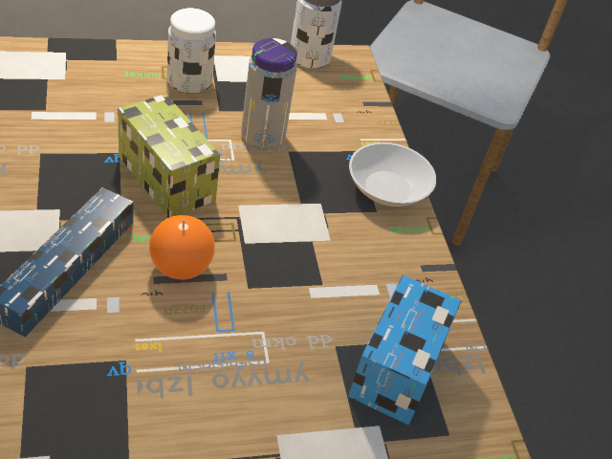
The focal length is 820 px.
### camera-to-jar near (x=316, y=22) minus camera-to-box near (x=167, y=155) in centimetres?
22.8 cm

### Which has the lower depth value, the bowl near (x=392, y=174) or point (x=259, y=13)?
the bowl near (x=392, y=174)

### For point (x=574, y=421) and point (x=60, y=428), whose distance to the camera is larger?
point (x=574, y=421)

